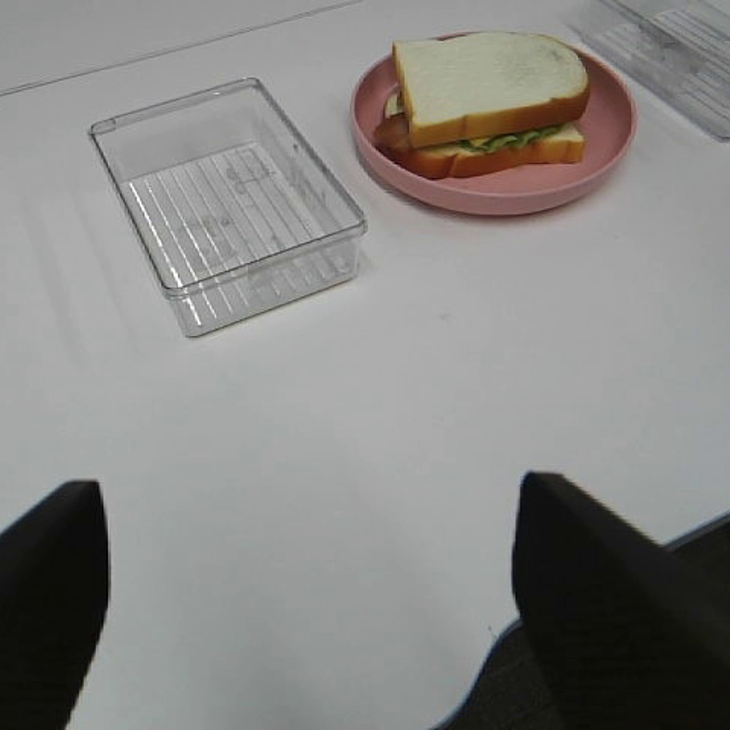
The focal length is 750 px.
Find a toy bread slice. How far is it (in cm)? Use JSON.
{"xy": [478, 84], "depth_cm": 54.1}
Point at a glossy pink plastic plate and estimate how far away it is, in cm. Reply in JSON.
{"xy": [528, 189], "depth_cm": 54.1}
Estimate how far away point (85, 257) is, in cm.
52.2
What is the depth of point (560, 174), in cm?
54.9
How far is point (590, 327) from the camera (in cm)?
46.2
